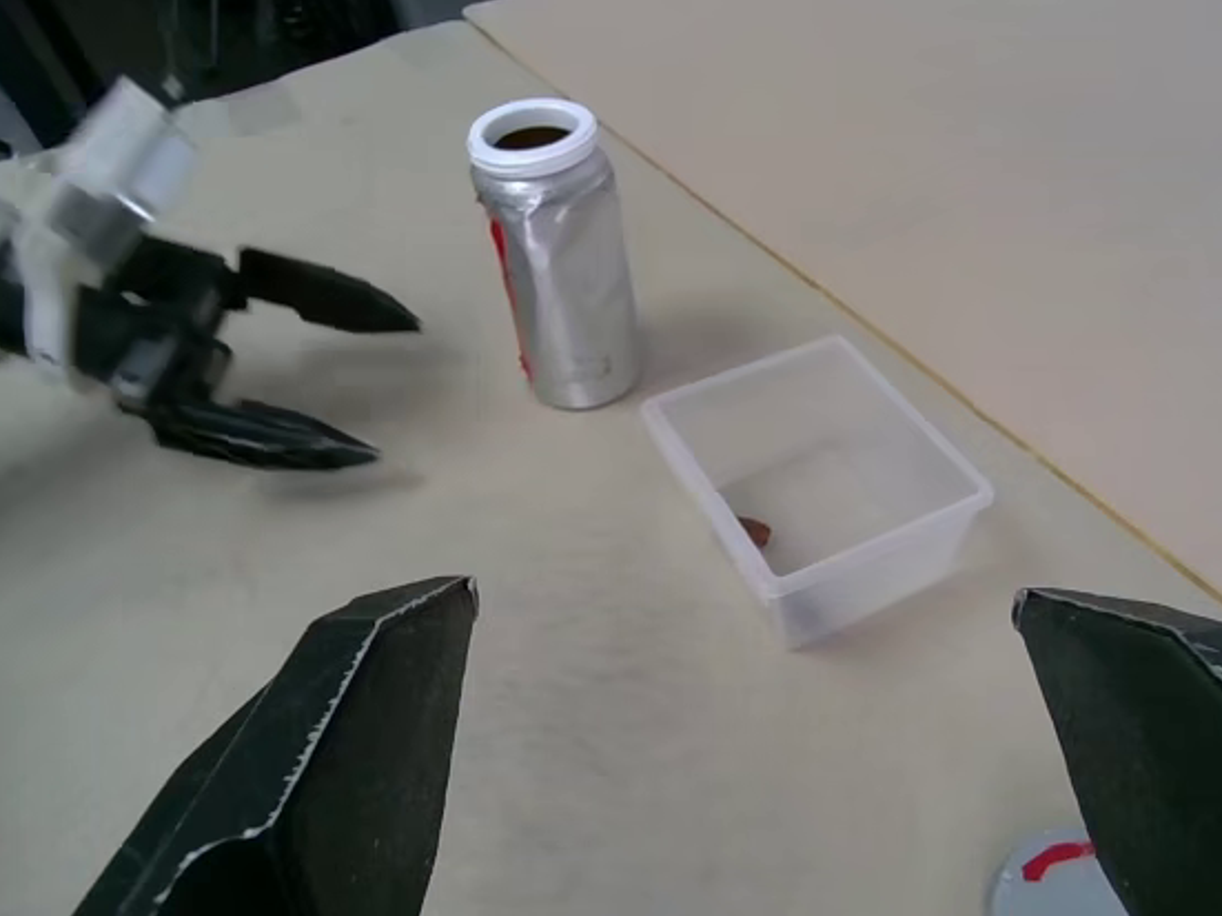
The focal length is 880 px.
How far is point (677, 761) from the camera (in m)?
0.261
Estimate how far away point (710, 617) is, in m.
0.293
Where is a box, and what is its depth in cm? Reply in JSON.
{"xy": [795, 440], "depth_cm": 33.4}
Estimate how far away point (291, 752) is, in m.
0.062
